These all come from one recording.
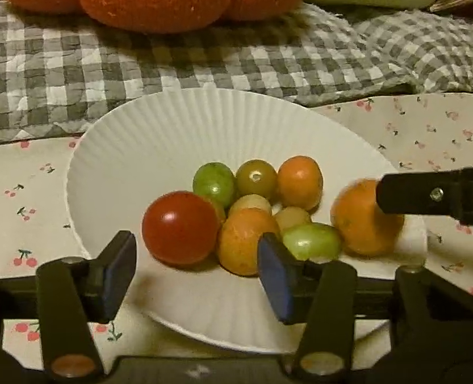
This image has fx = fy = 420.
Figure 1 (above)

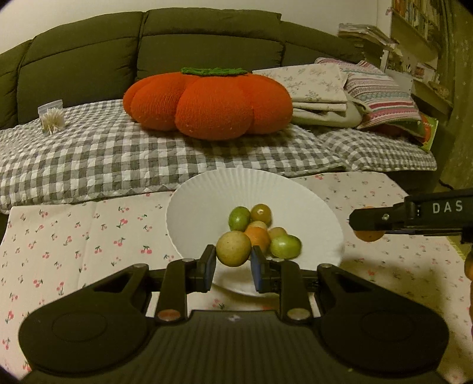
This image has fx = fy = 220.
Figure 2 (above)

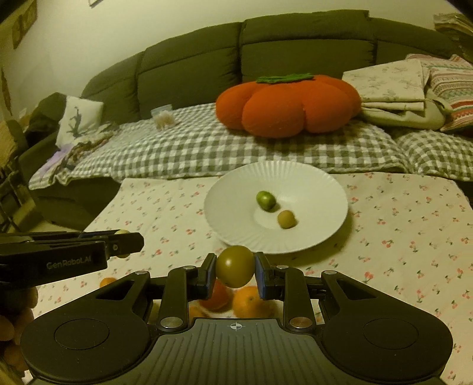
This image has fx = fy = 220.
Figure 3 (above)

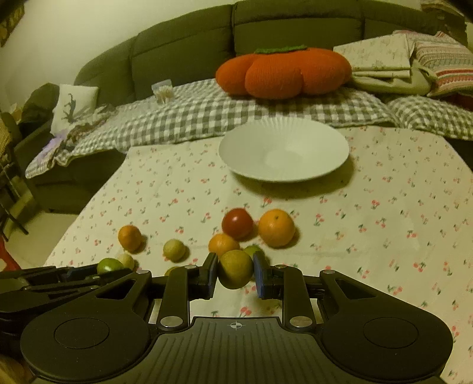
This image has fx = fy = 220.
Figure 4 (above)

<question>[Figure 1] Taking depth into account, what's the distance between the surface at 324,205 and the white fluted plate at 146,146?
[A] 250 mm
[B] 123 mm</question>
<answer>B</answer>
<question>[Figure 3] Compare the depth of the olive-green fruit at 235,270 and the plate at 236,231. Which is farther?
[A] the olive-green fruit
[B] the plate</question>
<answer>B</answer>
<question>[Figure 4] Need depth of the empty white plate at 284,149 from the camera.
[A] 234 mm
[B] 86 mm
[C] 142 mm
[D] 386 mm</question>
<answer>D</answer>
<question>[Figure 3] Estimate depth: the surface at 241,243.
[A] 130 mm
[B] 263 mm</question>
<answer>B</answer>
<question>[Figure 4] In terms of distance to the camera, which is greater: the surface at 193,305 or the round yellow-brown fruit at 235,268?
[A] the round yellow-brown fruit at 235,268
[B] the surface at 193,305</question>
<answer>B</answer>
